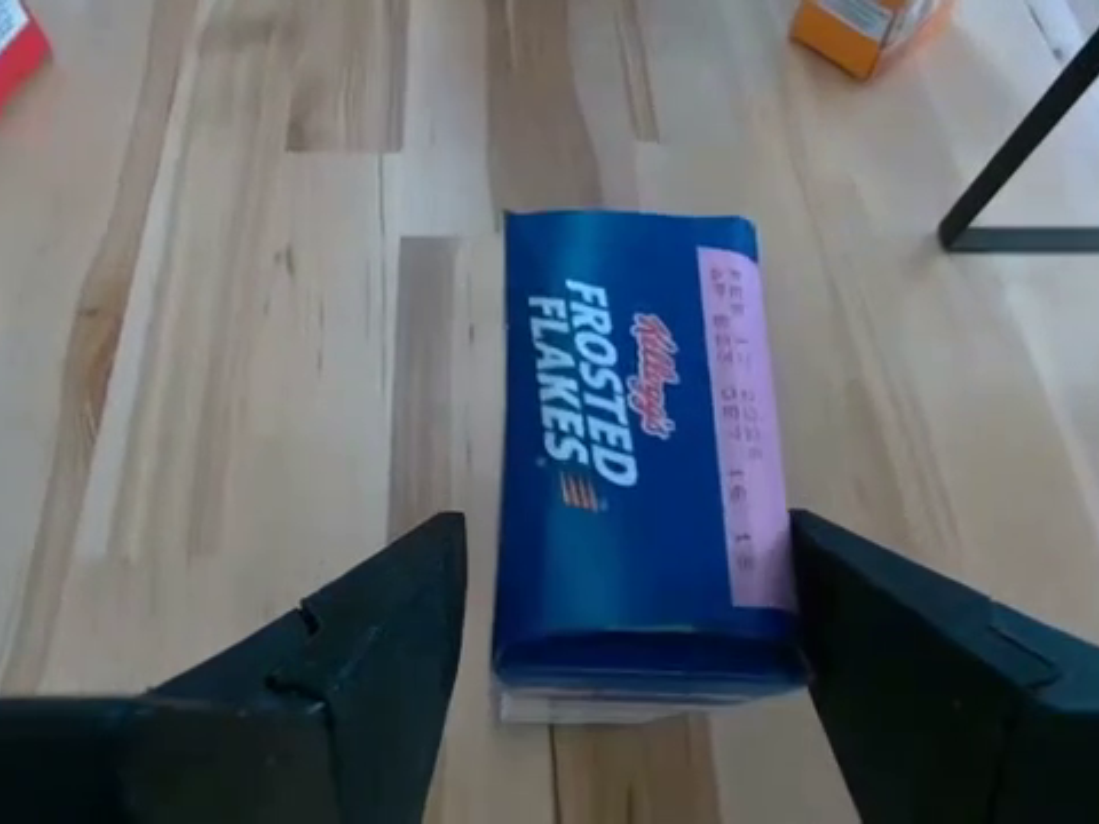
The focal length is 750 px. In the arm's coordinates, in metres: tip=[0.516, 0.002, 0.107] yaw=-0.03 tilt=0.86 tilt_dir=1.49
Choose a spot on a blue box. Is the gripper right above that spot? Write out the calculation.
Blue box: at (646, 630)
Where the gripper would land: (632, 539)
Offset right in the image ≈ -0.002 m
Offset up in the image ≈ -0.016 m
Image right, in the arm's axes = (cos(yaw), sin(yaw)) = (cos(-0.03), sin(-0.03)) = (1.000, -0.030)
Image up, in the arm's axes = (-sin(yaw), cos(yaw)) = (0.030, 1.000)
Move = offset right × image right + offset up × image up = -0.002 × (1.000, -0.030) + (-0.016) × (0.030, 1.000) = (-0.002, -0.016) m
Goal = tip + move = (0.516, 0.002) + (-0.002, -0.016) = (0.514, -0.014) m
Length of the move = √((-0.002)² + (-0.016)²) = 0.016 m
Lined up (within 0.02 m)? 0.016 < 0.02, so yes
